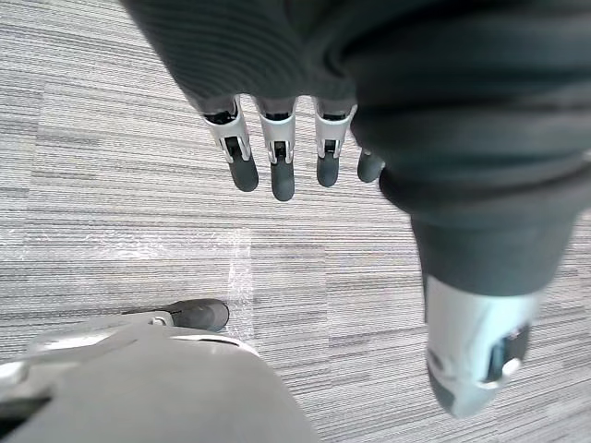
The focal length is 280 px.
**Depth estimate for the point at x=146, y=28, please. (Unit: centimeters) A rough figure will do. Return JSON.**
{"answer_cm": 6}

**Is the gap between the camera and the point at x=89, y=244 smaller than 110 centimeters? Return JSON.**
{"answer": true}

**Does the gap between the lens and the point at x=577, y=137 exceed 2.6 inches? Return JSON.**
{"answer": false}

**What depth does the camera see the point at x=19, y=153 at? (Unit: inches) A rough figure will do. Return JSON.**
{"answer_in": 18}

